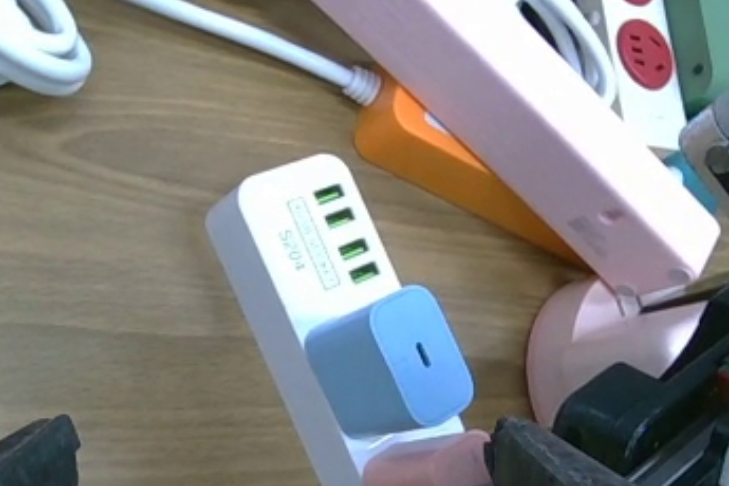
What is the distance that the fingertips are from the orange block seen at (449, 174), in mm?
220 millimetres.
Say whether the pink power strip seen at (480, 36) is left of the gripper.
No.
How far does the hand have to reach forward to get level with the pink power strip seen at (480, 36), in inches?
7.2 inches.
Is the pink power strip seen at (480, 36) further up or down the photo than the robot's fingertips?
Up.
